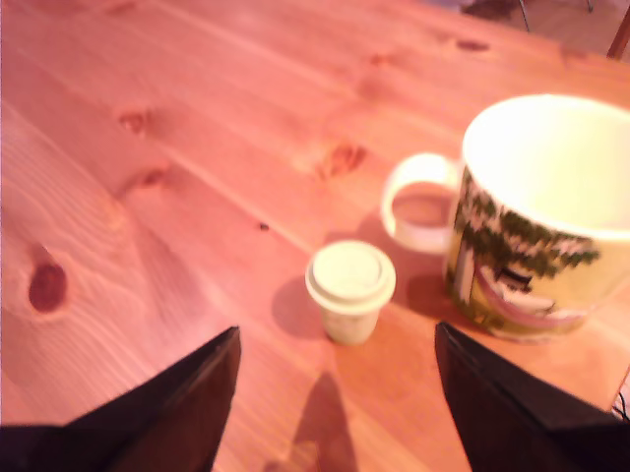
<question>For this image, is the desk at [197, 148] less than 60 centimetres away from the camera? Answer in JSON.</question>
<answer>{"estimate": true}</answer>
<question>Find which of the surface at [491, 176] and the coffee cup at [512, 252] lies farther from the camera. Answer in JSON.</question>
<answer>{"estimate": "surface at [491, 176]"}</answer>
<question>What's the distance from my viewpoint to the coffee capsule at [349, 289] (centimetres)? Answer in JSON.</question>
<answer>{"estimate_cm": 17}</answer>
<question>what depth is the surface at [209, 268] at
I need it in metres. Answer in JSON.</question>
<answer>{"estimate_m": 0.24}</answer>
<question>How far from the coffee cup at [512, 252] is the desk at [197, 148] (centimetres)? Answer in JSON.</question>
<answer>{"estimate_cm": 22}</answer>
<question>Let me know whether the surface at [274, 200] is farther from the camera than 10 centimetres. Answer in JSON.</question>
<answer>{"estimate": true}</answer>
